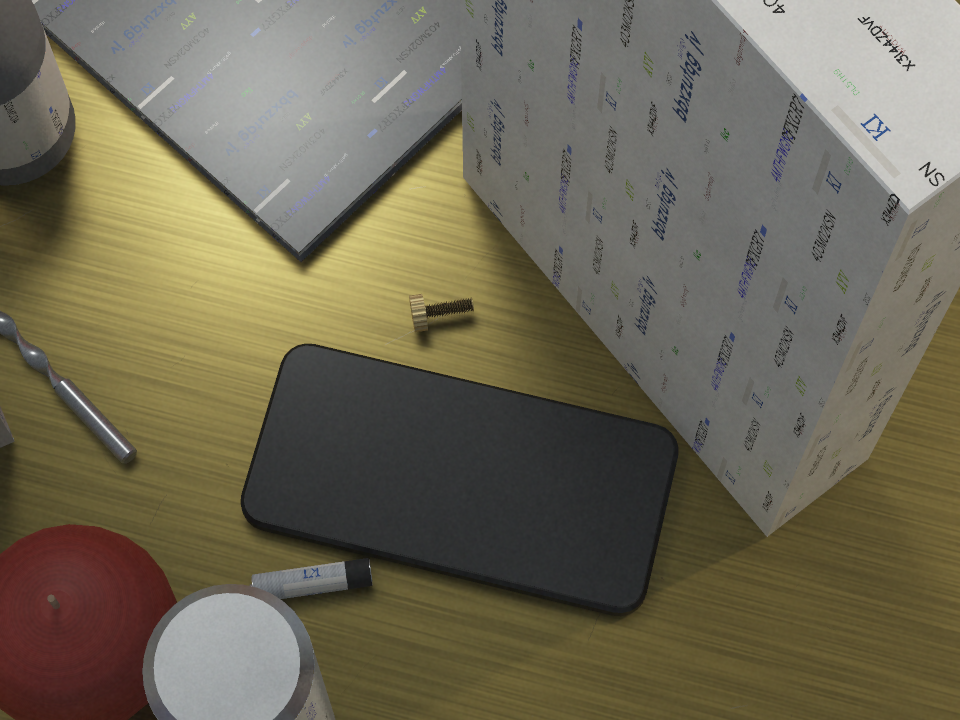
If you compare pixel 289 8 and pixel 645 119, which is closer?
pixel 645 119

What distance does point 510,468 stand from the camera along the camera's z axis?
0.830 metres

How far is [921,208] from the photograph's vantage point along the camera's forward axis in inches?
21.93

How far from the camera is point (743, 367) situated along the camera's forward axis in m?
0.732

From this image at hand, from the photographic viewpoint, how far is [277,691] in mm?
673

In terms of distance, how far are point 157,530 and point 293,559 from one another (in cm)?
5.3

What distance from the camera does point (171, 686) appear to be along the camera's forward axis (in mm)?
674

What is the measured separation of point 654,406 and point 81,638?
238 mm

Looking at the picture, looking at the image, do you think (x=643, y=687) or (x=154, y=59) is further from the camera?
(x=154, y=59)

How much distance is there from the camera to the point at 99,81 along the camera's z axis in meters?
0.896

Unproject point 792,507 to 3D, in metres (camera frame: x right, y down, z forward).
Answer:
(0.115, 0.054, 0.812)

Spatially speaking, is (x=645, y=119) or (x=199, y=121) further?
(x=199, y=121)

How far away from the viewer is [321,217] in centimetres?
86.4

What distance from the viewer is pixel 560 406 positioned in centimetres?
83.9

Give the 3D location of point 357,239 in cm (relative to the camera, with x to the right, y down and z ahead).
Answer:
(-4.9, -4.8, 87.2)

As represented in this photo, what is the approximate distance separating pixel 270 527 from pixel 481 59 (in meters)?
0.193

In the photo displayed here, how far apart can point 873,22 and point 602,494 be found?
295 mm

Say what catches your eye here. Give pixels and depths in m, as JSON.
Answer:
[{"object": "bolt", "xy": [433, 310], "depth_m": 0.851}]
